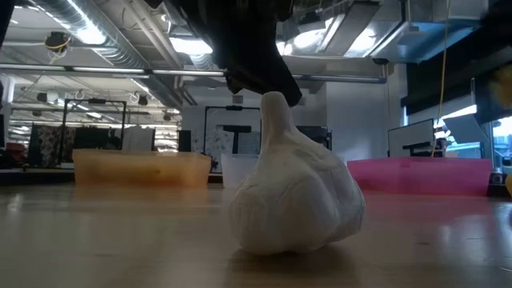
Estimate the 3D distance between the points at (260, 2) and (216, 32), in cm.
8.4
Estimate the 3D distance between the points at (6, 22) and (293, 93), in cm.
44.4
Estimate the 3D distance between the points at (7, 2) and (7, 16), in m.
0.019
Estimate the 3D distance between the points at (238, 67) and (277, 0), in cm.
8.8
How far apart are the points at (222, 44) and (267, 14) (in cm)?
6.7
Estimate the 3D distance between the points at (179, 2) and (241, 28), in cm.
8.7
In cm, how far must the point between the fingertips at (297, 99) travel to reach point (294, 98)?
1.1
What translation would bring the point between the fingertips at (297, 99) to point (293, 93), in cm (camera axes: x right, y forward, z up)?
-0.6, -1.1, 0.5
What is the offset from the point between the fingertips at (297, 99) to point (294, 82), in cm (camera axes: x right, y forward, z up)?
-0.5, -1.1, 1.5
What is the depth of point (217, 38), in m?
0.255
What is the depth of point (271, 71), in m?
0.252
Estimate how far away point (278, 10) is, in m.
0.292
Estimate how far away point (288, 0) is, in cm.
28.1
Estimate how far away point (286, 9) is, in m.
0.294
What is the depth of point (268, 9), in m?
0.282
